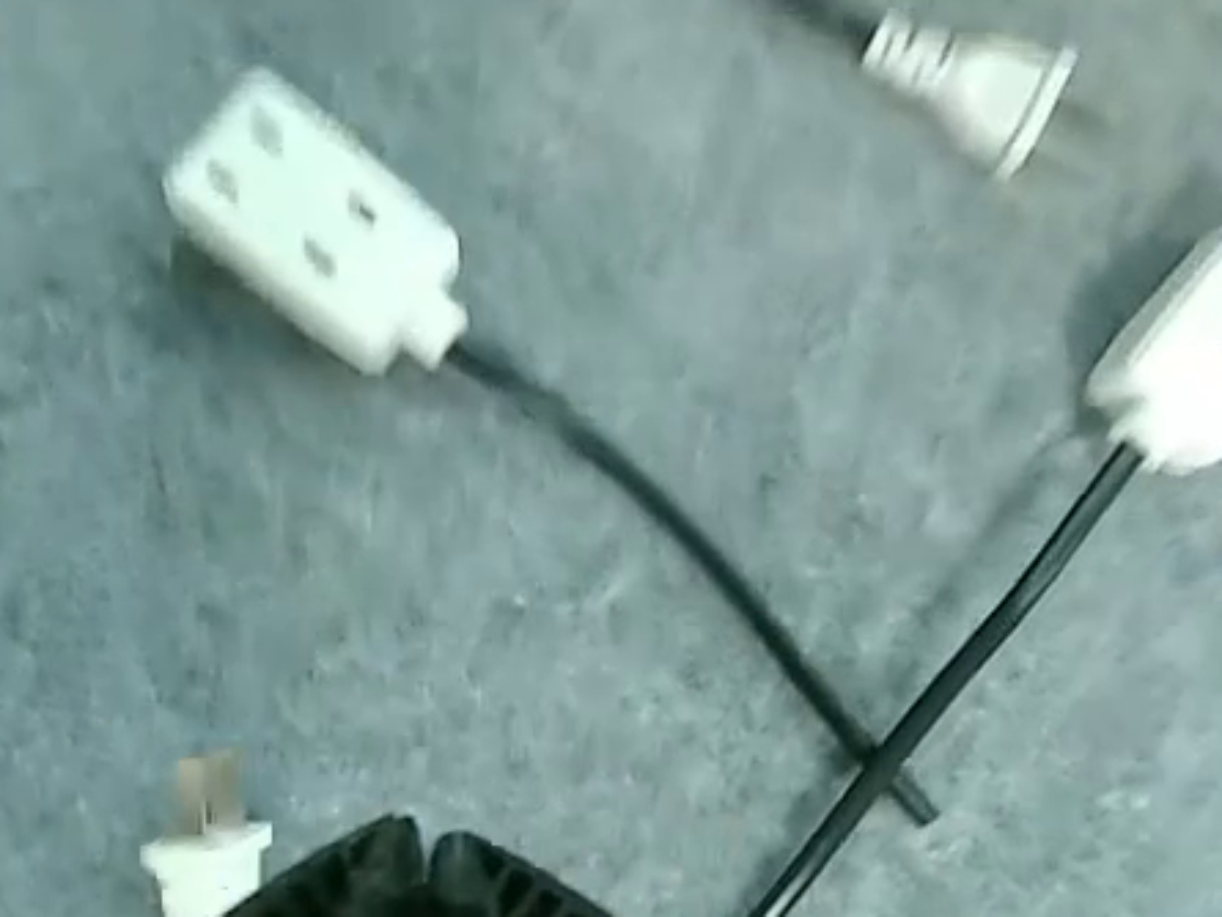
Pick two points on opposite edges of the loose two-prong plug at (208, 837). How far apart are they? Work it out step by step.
Real span ≈ 2.0 cm
Opposite edges: (147, 870), (249, 815)
Span in pixels = √((249 − 147)² + (870 − 815)²) = 116 px
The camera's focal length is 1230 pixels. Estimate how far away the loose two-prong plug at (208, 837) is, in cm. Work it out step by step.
Depth = focal length × real span ÷ span in pixels = 1230 × 2.0 ÷ 116 = 21.2 cm
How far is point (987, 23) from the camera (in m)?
0.258
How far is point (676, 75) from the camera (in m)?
0.250
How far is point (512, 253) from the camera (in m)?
0.242
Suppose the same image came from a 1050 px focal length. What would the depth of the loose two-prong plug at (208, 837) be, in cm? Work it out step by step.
Depth = focal length × real span ÷ span in pixels = 1050 × 2.0 ÷ 116 = 18.1 cm
